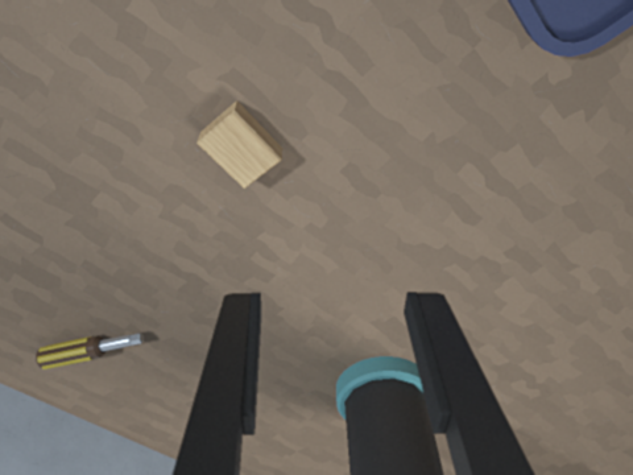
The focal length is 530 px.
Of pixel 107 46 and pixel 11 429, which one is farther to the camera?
pixel 11 429

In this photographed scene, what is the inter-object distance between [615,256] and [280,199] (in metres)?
0.27

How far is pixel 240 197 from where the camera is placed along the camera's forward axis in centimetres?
38.3

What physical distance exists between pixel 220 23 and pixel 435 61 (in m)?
0.13

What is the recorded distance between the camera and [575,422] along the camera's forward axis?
0.55 meters

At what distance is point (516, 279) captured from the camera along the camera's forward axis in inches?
17.13

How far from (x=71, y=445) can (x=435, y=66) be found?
0.63 meters

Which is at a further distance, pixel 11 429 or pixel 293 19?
pixel 11 429

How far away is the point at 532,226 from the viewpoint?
1.328 ft

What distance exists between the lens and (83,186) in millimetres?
374

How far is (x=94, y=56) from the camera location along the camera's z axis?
32.0cm

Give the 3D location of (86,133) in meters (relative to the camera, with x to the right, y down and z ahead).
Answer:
(-0.157, -0.070, 0.350)

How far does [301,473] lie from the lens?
598 mm

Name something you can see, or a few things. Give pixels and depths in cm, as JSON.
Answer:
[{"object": "screwdriver", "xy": [82, 350], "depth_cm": 44.7}, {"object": "block", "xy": [240, 145], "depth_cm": 33.8}]

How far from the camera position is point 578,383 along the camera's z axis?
51.4cm

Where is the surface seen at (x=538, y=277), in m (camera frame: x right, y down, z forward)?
(0.180, 0.033, 0.435)

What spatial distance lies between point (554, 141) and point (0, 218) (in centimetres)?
40.4
